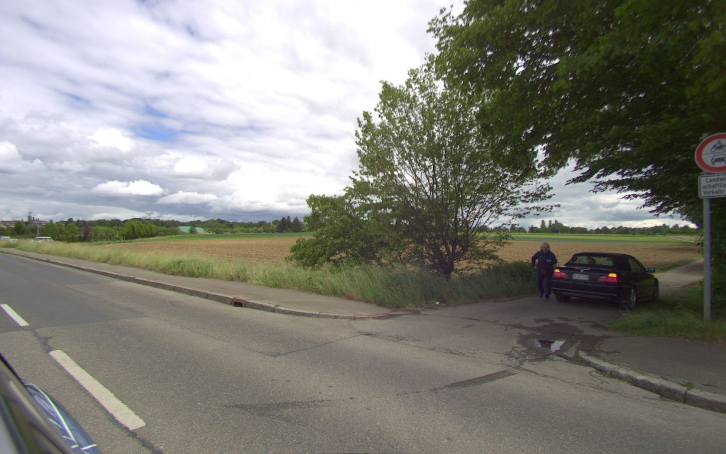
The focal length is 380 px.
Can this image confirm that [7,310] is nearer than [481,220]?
Yes

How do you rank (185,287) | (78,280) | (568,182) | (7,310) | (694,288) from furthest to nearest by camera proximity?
(694,288), (78,280), (185,287), (568,182), (7,310)

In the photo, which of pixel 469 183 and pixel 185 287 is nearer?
pixel 185 287

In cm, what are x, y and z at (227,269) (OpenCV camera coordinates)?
(-448, 147, 1307)

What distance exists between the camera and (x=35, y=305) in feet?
27.7

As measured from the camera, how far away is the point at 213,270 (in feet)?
44.5

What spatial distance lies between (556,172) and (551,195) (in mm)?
1092

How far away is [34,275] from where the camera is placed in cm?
1510

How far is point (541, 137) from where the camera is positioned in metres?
10.4

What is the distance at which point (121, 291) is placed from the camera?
11015mm

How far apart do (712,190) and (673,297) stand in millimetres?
5065

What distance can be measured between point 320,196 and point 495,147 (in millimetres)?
6994

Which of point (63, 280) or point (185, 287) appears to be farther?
point (63, 280)

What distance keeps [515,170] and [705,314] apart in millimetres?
6153

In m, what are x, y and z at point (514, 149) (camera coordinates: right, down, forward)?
(4.72, -2.22, 11.33)

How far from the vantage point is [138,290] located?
36.9 ft

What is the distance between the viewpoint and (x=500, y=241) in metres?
15.1

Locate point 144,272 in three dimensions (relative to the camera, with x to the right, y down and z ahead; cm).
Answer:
(-880, 190, 1562)

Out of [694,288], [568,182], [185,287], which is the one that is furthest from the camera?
[694,288]

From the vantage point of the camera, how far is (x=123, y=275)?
1405 centimetres

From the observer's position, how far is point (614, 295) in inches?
337

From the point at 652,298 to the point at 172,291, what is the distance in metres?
13.5

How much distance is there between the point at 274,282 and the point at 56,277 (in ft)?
32.5
